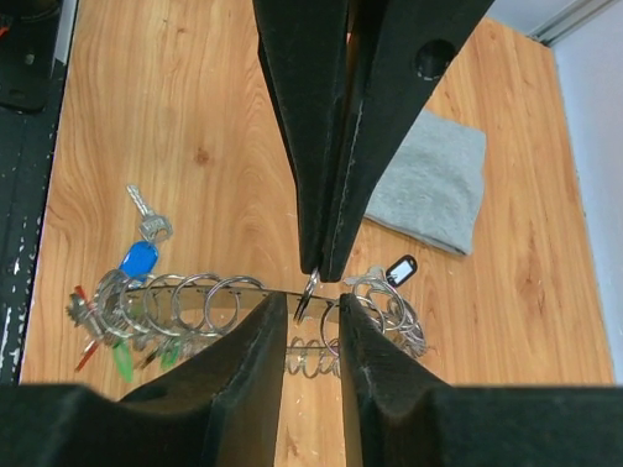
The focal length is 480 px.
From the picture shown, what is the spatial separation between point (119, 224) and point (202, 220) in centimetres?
6.7

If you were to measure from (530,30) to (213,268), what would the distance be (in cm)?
75.1

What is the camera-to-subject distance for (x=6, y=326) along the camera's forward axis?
0.333 m

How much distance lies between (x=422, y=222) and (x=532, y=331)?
0.727 ft

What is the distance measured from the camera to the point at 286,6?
88 millimetres

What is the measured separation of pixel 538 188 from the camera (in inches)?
26.86

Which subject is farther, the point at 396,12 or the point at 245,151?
the point at 245,151

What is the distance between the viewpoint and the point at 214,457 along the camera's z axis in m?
0.061

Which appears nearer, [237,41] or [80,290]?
[80,290]

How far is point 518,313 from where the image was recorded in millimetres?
587

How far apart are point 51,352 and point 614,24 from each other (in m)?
0.885

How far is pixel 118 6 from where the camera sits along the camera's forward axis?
1.448ft

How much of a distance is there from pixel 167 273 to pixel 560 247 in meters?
0.546

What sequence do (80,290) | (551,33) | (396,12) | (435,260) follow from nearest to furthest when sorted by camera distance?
(396,12) → (80,290) → (435,260) → (551,33)

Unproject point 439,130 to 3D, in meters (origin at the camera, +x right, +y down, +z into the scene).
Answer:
(0.150, -0.120, 0.557)

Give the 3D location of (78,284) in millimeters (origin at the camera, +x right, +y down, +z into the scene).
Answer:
(-172, 38, 361)

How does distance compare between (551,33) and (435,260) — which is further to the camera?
(551,33)

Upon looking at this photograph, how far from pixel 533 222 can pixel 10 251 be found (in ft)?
1.981

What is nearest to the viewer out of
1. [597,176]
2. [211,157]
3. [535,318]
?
[211,157]

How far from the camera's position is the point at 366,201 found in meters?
0.129

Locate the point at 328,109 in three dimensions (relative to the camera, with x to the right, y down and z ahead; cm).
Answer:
(0.4, -2.8, 10.8)

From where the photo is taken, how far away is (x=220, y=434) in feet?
0.211

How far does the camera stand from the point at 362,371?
8.5cm
